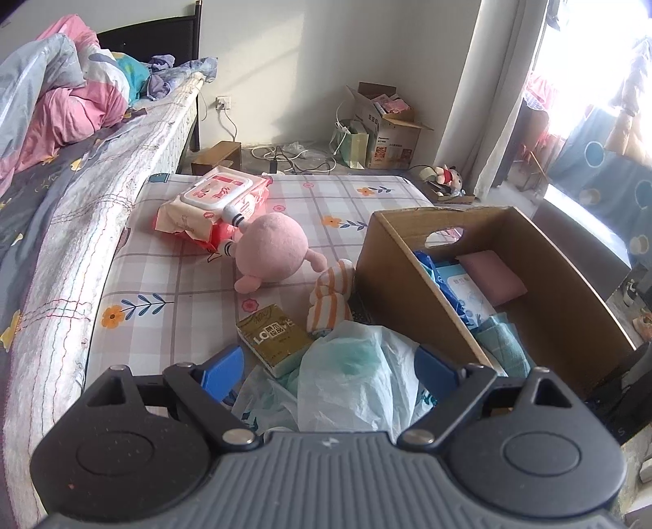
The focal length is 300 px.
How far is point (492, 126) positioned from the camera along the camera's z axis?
51.75 inches

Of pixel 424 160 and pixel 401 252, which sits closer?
pixel 401 252

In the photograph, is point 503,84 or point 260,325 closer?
point 260,325

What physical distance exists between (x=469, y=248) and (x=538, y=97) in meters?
2.31

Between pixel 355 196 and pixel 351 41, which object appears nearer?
pixel 355 196

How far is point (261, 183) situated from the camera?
18.39 inches

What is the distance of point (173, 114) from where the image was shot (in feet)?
2.44

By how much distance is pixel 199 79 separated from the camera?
111.5 centimetres

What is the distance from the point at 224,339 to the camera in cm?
31.2

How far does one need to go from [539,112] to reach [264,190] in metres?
1.89

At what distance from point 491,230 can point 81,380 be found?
0.59 m

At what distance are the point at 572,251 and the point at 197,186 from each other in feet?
4.43

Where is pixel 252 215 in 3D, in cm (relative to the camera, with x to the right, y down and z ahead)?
(-12.4, -10.0, 47.0)

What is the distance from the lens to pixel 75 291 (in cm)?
24.8

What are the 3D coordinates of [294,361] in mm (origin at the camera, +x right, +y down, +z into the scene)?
(-34, 78, 272)

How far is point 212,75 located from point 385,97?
3.256ft

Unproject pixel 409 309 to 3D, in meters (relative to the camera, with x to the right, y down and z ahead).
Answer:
(0.077, 0.031, 0.286)

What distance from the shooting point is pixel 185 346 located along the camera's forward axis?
29.4cm

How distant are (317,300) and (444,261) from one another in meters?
0.23

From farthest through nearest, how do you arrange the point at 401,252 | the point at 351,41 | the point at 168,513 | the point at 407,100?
the point at 407,100, the point at 351,41, the point at 401,252, the point at 168,513

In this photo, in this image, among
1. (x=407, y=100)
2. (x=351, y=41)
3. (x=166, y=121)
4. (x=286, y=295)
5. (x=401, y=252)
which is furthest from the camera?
(x=407, y=100)

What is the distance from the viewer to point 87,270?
276 millimetres

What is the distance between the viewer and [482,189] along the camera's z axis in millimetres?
1586
